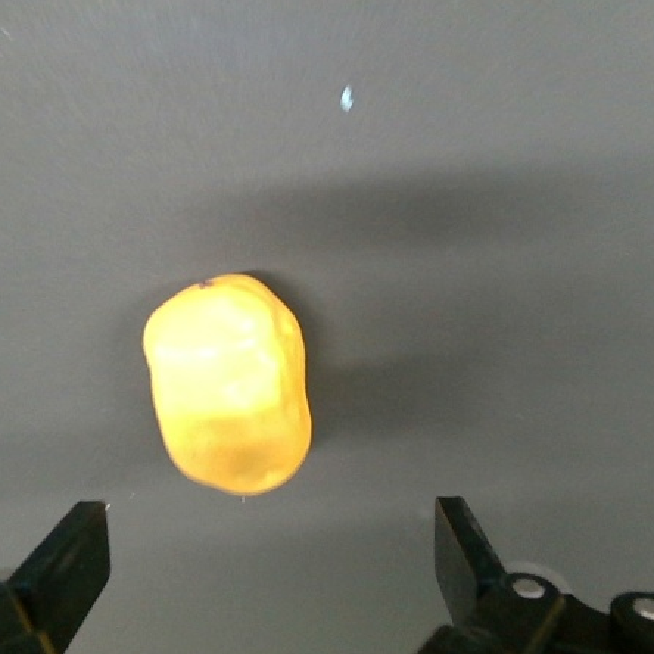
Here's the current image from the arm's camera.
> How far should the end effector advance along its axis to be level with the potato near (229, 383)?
About 0.052 meters, forward only.
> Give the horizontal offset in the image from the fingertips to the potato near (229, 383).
Close to 0.020 meters left.
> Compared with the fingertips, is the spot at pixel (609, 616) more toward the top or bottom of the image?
The spot at pixel (609, 616) is closer to the bottom edge than the fingertips.
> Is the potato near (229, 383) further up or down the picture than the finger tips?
In the picture, the potato near (229, 383) appears further up.
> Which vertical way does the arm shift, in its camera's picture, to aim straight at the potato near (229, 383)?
Looks like up.
